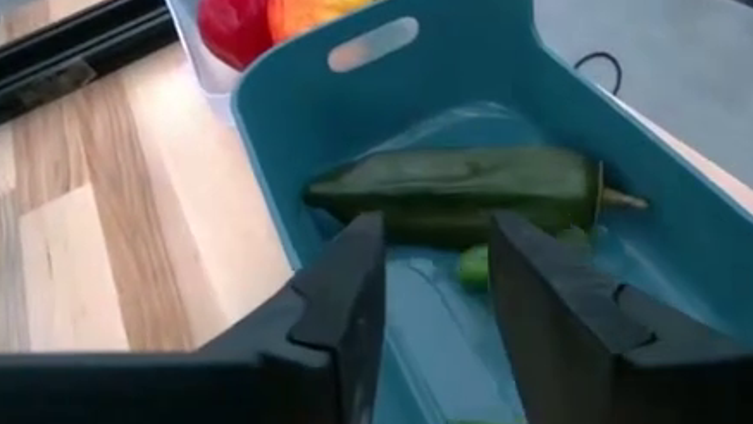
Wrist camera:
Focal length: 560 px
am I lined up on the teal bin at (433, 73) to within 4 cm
yes
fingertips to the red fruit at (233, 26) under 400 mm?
yes
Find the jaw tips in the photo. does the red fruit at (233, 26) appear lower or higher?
higher
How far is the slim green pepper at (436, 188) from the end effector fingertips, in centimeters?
13.4 cm
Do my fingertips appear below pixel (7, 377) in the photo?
no
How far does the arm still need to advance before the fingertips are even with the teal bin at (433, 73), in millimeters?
190 mm
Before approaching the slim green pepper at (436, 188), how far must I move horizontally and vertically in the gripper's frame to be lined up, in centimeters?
1.1 cm to the right, then 4.8 cm down
